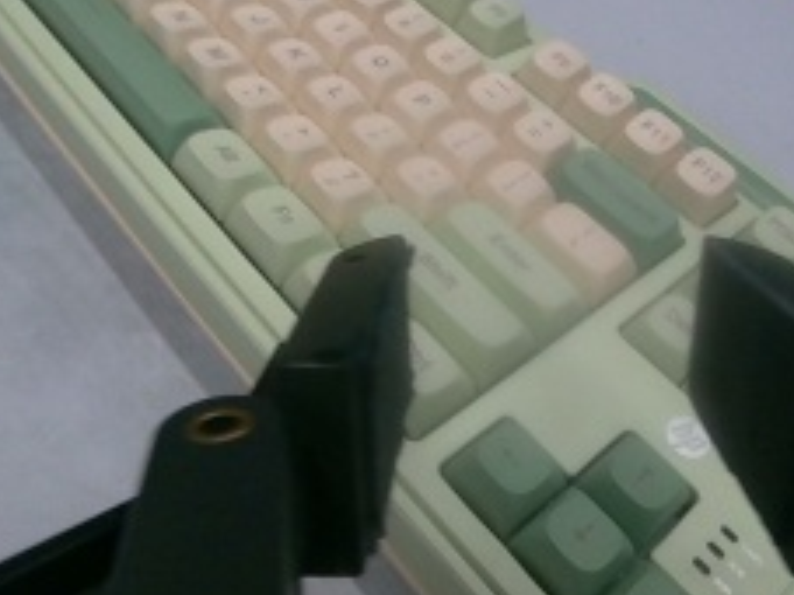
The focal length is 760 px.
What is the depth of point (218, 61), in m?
0.202
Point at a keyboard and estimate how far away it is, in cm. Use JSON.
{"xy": [299, 92], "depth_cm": 20.6}
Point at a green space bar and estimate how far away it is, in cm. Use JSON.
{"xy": [145, 85], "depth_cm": 19.1}
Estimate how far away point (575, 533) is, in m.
0.139
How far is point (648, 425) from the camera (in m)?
0.166
